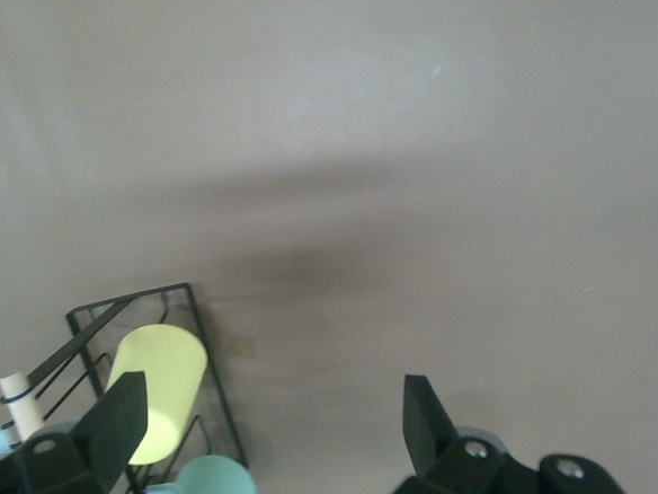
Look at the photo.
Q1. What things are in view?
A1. Black wire rack, yellow cup, light teal cup, black gripper jaws

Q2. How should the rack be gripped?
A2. Close the jaws around one of its thin black bars, keeping clear of the cups.

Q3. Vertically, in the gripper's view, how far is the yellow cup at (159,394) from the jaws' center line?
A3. Down by 7 cm.

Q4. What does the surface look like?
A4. Plain, smooth, light grey

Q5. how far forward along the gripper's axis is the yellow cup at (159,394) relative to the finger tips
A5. 13 cm.

